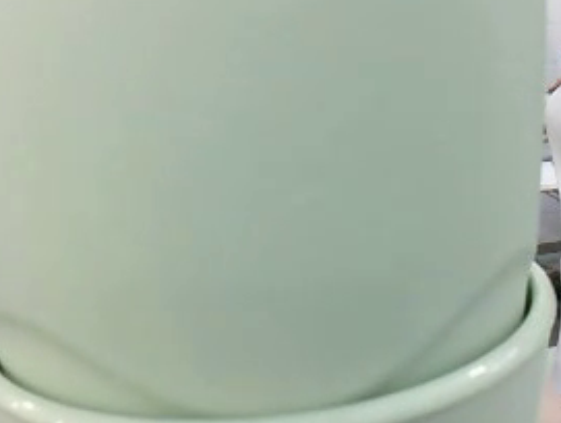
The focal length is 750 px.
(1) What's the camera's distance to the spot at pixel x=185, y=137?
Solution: 6.4 centimetres or so.
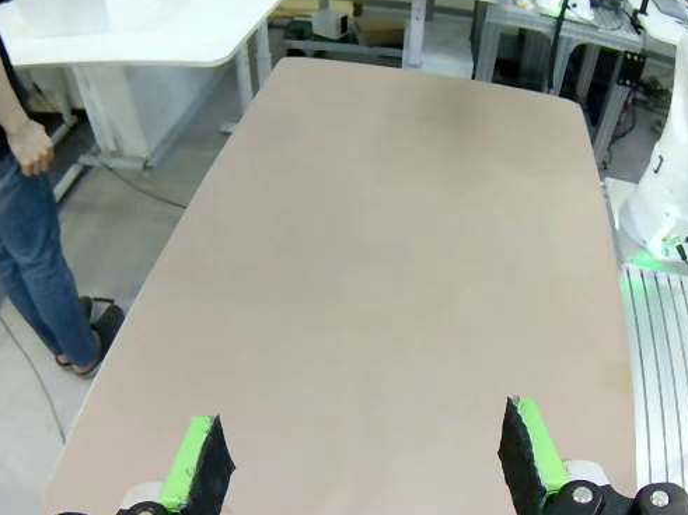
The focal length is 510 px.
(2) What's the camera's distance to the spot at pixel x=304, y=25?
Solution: 255.4 centimetres or so.
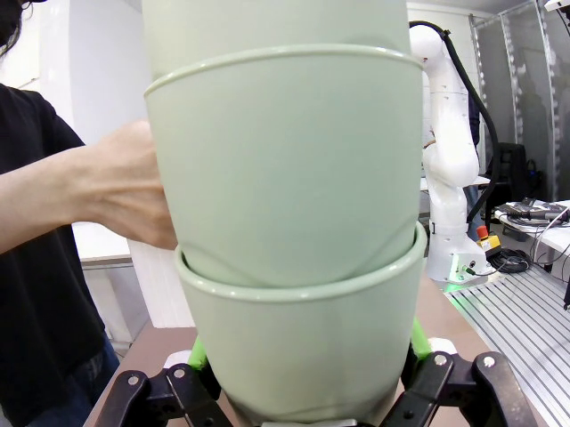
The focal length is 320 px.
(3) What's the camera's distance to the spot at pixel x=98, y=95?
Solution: 190.2 centimetres or so.
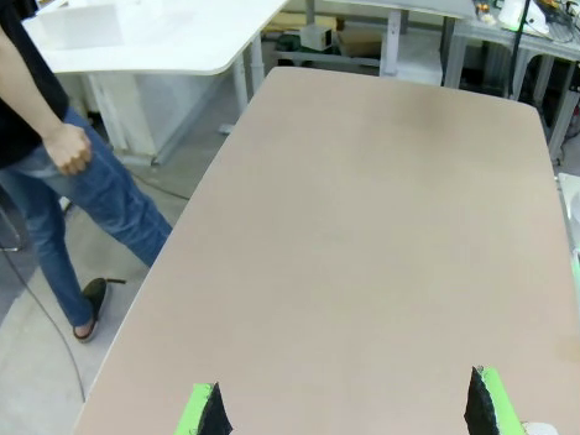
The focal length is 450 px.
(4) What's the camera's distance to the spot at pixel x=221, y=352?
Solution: 52.2 centimetres or so.
